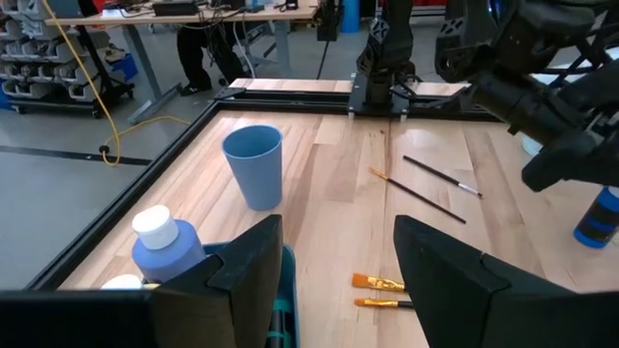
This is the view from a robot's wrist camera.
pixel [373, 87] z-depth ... 631 millimeters
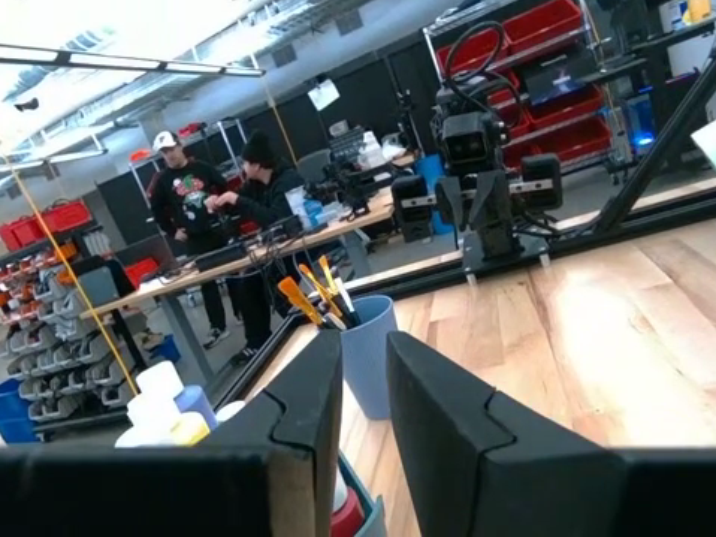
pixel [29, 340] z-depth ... 2910 millimeters
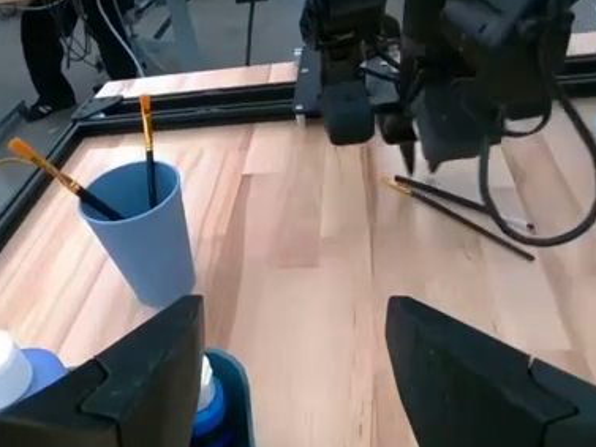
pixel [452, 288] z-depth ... 419 millimeters
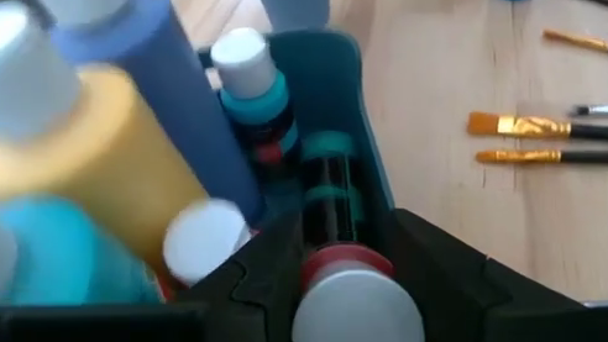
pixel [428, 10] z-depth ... 342 millimeters
